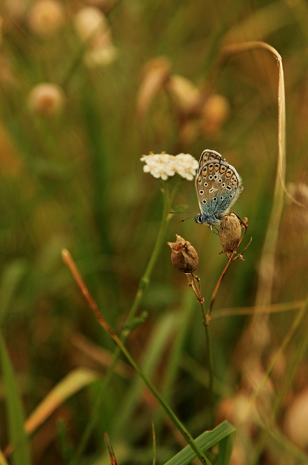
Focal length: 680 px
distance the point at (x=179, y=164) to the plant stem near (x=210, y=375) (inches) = 1.9
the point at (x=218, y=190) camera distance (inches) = 6.0
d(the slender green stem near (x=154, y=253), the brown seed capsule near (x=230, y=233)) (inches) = 0.7
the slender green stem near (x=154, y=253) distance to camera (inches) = 5.9
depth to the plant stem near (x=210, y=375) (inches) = 5.6
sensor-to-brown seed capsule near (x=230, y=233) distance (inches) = 5.5
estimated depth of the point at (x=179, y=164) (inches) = 6.2
